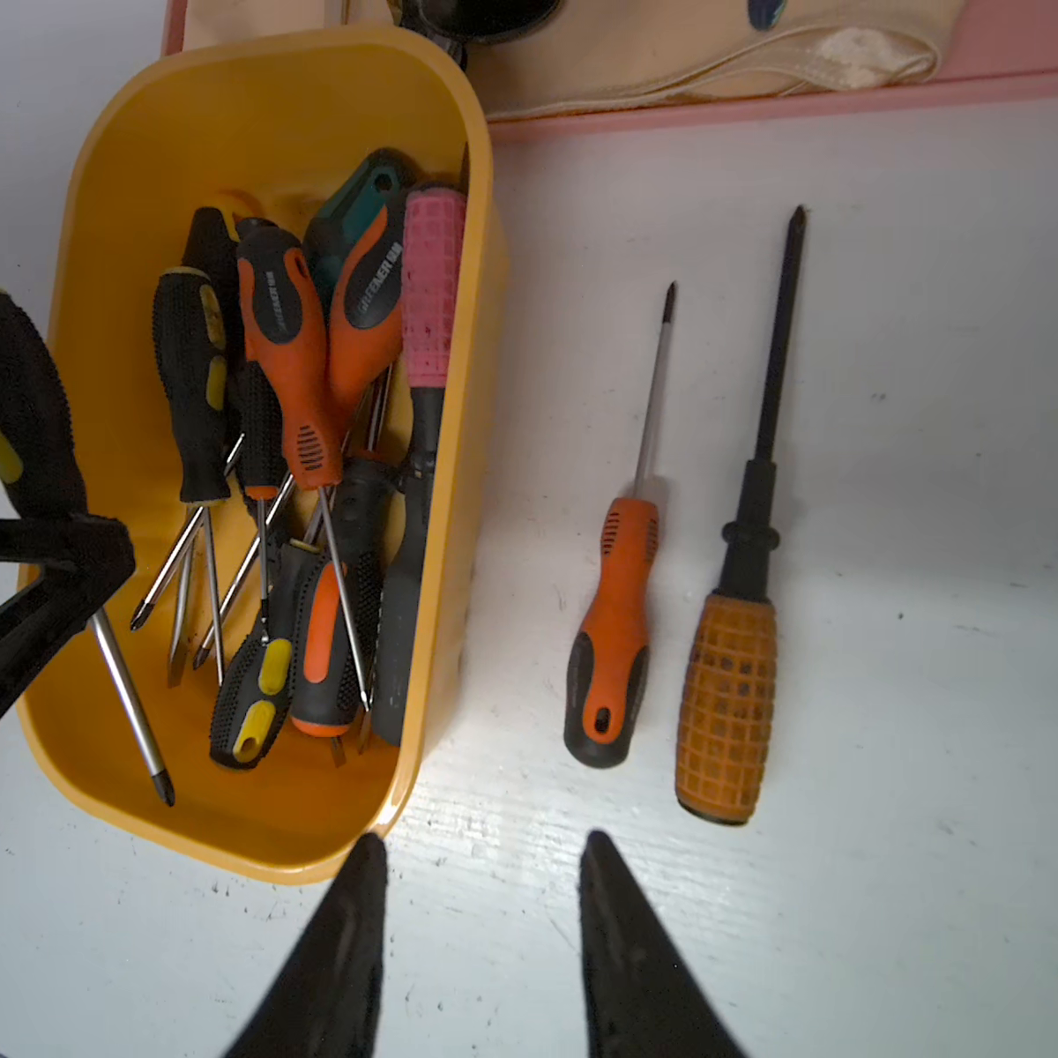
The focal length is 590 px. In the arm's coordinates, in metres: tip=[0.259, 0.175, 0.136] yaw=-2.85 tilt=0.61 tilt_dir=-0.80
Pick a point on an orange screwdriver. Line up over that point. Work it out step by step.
Orange screwdriver: at (609, 648)
Going straight down, the gripper lands at: (574, 716)
Offset right in the image ≈ 0.011 m
Offset up in the image ≈ 0.021 m
Image right, in the arm's axes = (cos(yaw), sin(yaw)) = (cos(-2.85), sin(-2.85)) = (-0.958, -0.287)
Image up, in the arm's axes = (-sin(yaw), cos(yaw)) = (0.287, -0.958)
Move = offset right × image right + offset up × image up = 0.011 × (-0.958, -0.287) + 0.021 × (0.287, -0.958) = (-0.005, -0.023) m
Target = tip + move = (0.259, 0.175) + (-0.005, -0.023) = (0.254, 0.152) m
Length of the move = √((-0.005)² + (-0.023)²) = 0.024 m
Already lined up (within 0.02 m)? 0.024 ≥ 0.02, so no
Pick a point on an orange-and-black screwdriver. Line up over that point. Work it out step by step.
Orange-and-black screwdriver: at (733, 659)
Going straight down, the gripper lands at: (574, 716)
Offset right in the image ≈ 0.048 m
Offset up in the image ≈ 0.019 m
Image right, in the arm's axes = (cos(yaw), sin(yaw)) = (cos(-2.85), sin(-2.85)) = (-0.958, -0.287)
Image up, in the arm's axes = (-sin(yaw), cos(yaw)) = (0.287, -0.958)
Move = offset right × image right + offset up × image up = 0.048 × (-0.958, -0.287) + 0.019 × (0.287, -0.958) = (-0.041, -0.032) m
Target = tip + move = (0.259, 0.175) + (-0.041, -0.032) = (0.218, 0.143) m
Length of the move = √((-0.041)² + (-0.032)²) = 0.052 m
Already lined up (within 0.02 m)? 0.052 ≥ 0.02, so no
